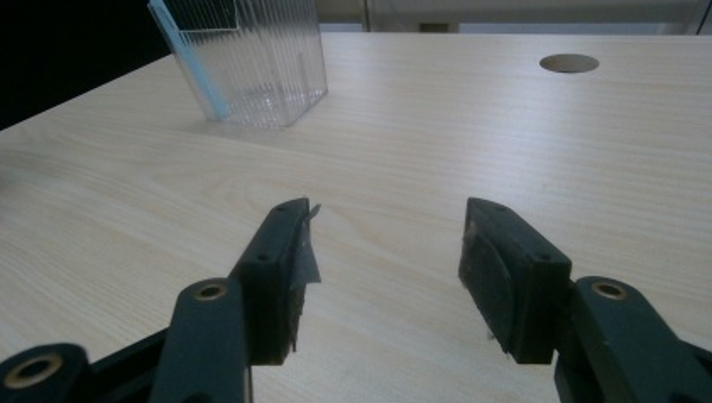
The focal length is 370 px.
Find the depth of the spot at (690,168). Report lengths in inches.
8.5
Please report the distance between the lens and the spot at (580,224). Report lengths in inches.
7.7
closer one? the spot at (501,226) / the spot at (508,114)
spot at (501,226)
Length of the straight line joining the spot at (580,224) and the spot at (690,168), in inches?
3.3
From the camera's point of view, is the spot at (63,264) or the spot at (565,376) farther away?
spot at (63,264)
